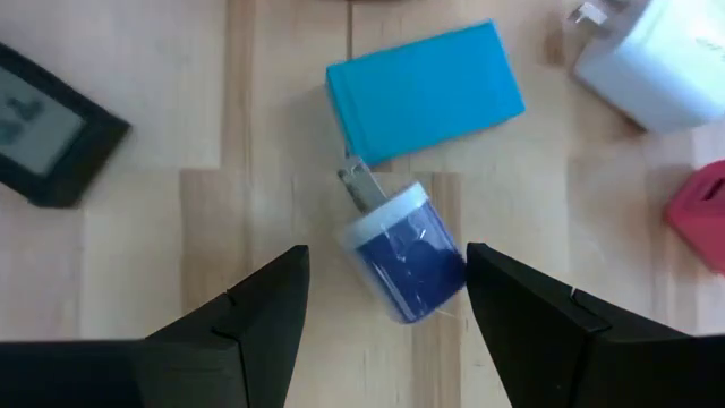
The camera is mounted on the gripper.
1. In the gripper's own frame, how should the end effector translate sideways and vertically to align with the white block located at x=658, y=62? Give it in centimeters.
The sideways and vertical offset from the gripper's axis to the white block located at x=658, y=62 is 9.4 cm right and 5.6 cm up.
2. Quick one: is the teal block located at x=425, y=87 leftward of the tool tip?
no
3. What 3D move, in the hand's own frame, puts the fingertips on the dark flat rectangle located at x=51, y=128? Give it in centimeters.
In the tool frame, the offset from the fingertips to the dark flat rectangle located at x=51, y=128 is 10.8 cm left, 3.7 cm up and 2.2 cm forward.
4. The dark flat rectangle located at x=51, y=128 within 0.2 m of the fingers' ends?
yes
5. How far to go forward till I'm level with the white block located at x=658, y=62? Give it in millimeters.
44 mm more.
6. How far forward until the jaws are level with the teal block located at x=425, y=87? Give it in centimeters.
Around 4.1 cm forward.
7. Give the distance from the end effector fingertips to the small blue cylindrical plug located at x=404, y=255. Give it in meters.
Around 0.007 m, I'd say.
